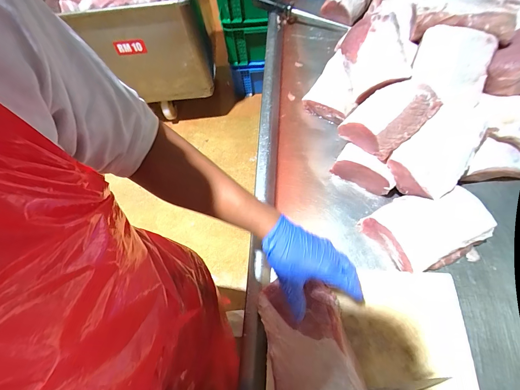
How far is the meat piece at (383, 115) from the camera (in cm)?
52.5
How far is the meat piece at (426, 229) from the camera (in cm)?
49.3
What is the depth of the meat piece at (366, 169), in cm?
55.0
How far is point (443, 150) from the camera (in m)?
0.486
